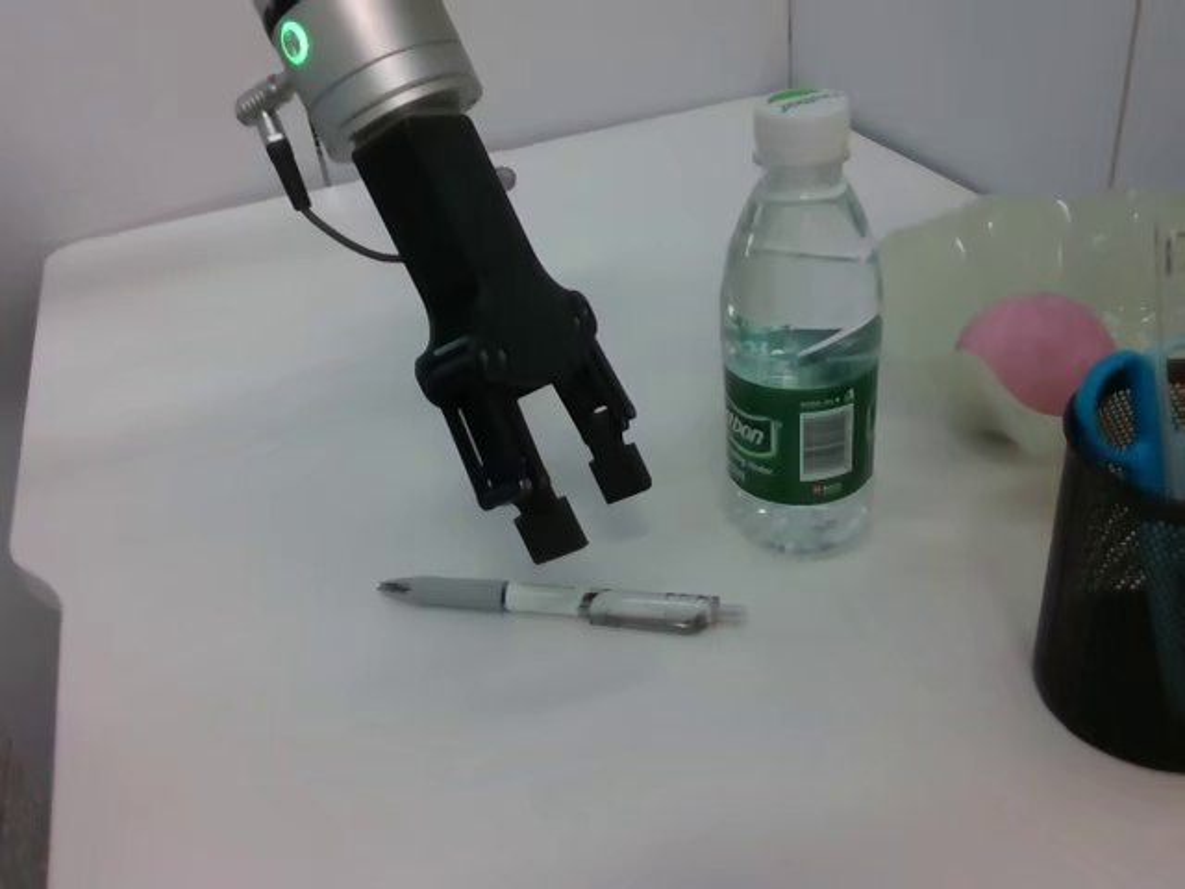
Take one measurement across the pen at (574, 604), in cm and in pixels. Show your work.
Actual span ~ 15.0 cm
Endpoints: (378, 588), (743, 618)
Apparent span = sqrt((743 - 378)**2 + (618 - 588)**2) = 366 px
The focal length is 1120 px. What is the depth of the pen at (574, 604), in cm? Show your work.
Distance from the camera = focal length * actual span / apparent span = 1120 * 15.0 / 366 = 45.9 cm
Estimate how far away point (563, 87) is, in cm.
91.3
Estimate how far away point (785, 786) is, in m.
0.363
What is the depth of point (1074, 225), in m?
0.592
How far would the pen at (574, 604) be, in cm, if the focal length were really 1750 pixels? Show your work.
Distance from the camera = focal length * actual span / apparent span = 1750 * 15.0 / 366 = 71.7 cm
